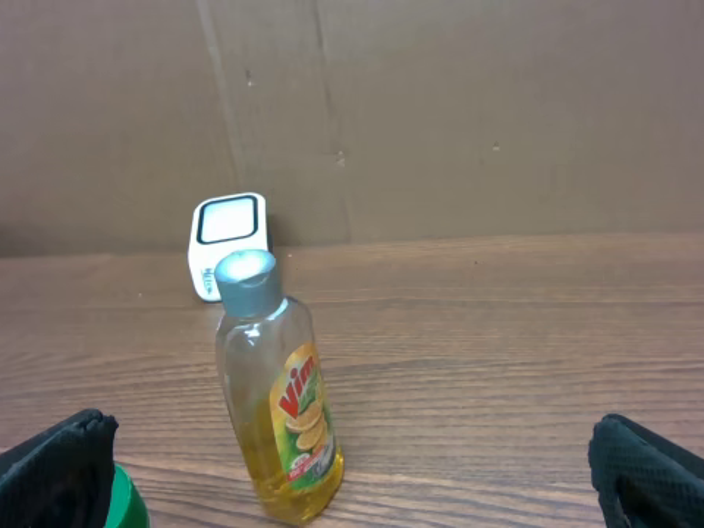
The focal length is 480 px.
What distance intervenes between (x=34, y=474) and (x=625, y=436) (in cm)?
9.7

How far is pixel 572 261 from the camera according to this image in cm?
51.9

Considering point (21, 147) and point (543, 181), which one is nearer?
point (543, 181)

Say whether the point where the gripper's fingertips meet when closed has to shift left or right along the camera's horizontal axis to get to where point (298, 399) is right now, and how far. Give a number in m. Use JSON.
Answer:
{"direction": "left", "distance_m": 0.031}

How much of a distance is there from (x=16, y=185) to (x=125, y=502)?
0.732 m

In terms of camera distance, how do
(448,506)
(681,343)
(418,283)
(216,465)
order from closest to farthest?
(448,506) → (216,465) → (681,343) → (418,283)

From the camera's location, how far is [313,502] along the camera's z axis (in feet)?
0.918

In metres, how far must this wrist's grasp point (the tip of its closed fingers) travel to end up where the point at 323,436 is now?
0.193

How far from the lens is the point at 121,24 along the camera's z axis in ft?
1.966

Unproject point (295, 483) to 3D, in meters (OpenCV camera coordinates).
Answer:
(-0.032, 0.124, 0.269)

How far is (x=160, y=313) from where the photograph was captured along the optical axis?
0.549 metres

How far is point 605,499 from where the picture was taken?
0.089 metres

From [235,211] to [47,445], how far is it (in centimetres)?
52.4

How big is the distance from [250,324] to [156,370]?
25.5 cm

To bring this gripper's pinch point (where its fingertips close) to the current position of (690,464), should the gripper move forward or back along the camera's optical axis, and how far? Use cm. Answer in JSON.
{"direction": "back", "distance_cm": 2.6}

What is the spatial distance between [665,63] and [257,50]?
452 mm

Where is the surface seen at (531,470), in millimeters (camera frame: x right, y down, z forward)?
(112, 128, 292)

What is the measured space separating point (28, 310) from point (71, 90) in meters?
0.303

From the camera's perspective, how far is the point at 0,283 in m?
0.700

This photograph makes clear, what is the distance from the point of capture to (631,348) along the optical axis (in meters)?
0.378

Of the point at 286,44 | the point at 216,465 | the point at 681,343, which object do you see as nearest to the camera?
the point at 216,465

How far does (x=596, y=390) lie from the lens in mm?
343

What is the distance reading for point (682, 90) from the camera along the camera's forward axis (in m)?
0.489

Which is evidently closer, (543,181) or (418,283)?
(418,283)

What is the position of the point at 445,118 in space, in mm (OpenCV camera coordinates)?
(110, -173, 559)

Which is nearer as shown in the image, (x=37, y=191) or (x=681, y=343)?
(x=681, y=343)

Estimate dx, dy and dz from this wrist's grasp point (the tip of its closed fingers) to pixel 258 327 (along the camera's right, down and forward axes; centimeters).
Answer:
(-4.9, -0.2, 14.5)
